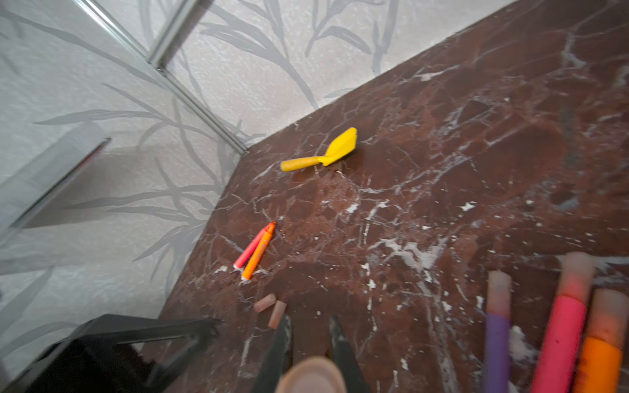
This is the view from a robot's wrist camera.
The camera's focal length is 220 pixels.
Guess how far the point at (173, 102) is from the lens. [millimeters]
774 millimeters.
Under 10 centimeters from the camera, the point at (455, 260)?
No.
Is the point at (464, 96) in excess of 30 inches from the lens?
No.
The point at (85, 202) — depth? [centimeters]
56.7 centimeters.
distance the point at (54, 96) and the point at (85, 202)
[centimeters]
26.0 centimeters.
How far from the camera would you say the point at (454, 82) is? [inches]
15.0 inches.
